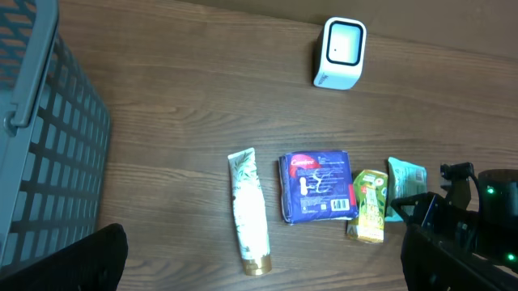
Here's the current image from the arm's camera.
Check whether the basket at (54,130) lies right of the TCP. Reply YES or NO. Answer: NO
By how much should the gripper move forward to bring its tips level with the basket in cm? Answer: 19.0 centimeters
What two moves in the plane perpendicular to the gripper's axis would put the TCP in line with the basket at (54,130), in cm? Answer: left 22.4 centimeters; down 3.7 centimeters
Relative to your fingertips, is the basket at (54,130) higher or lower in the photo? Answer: higher
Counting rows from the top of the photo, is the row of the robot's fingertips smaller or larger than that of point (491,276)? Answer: smaller
